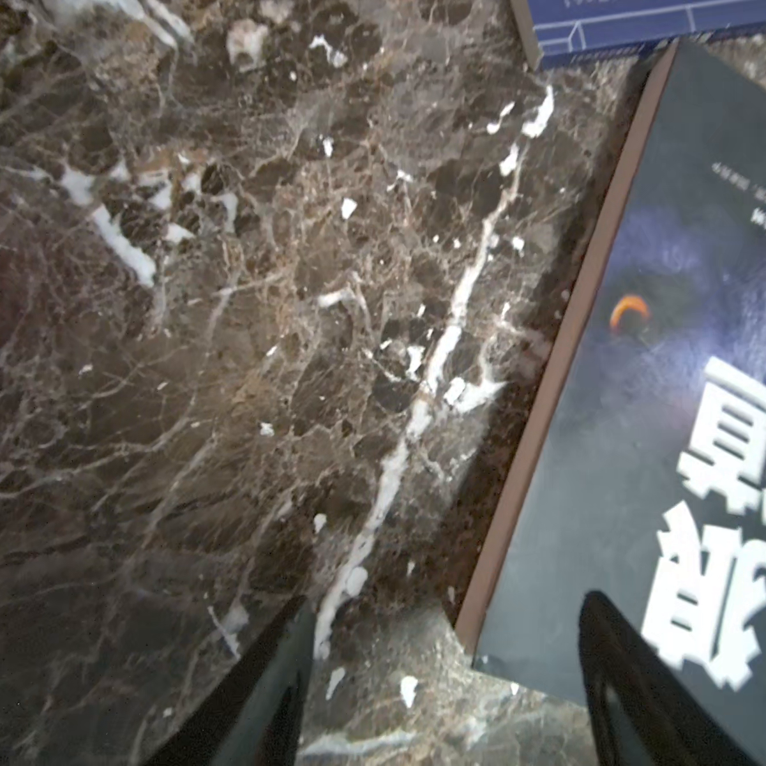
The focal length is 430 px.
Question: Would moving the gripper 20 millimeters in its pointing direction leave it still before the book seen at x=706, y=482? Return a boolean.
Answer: true

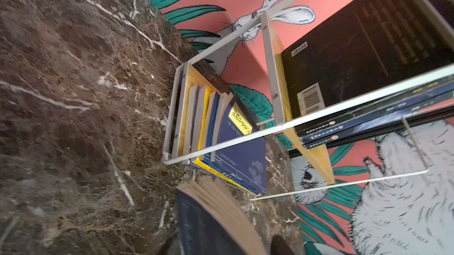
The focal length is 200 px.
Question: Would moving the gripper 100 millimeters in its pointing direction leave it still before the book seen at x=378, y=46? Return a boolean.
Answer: true

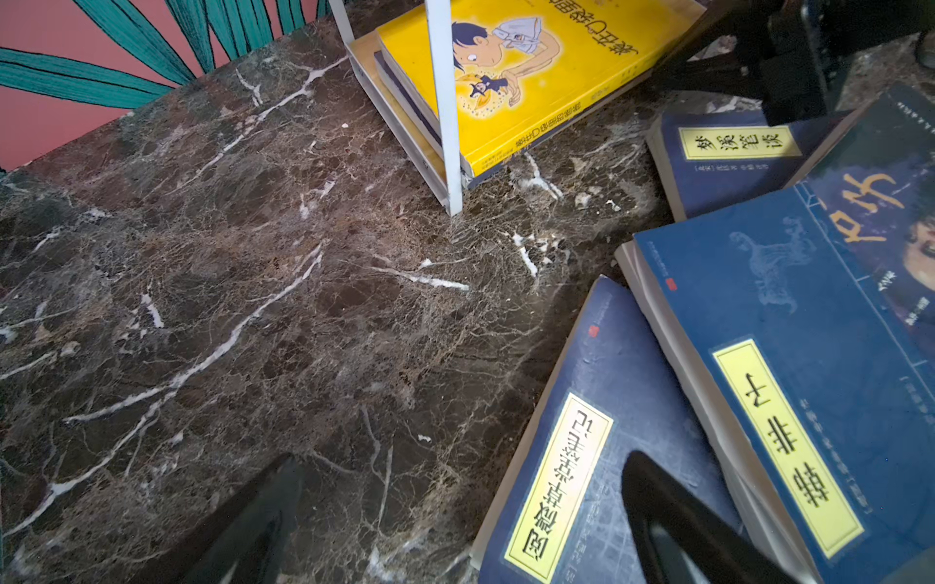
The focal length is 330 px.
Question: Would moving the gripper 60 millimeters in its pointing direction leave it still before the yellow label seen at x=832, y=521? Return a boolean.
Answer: false

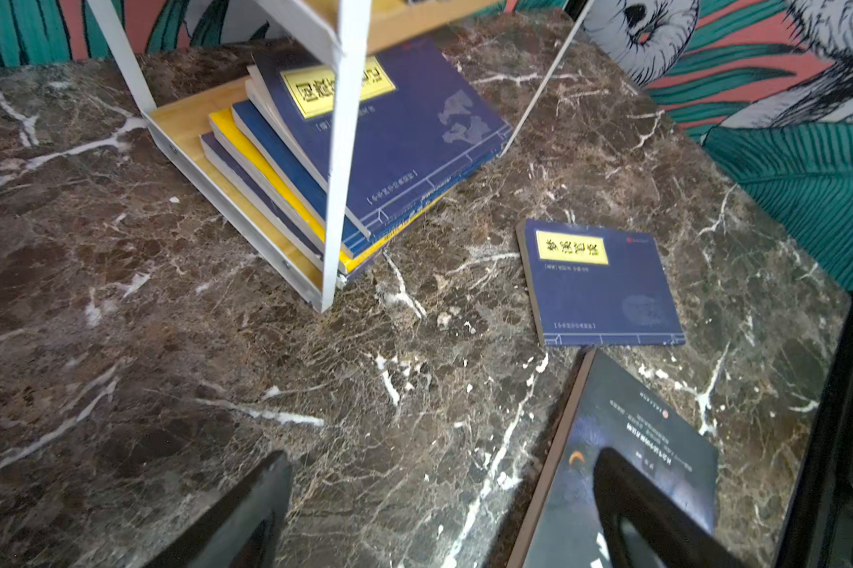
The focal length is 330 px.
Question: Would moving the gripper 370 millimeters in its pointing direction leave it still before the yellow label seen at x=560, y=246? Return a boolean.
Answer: false

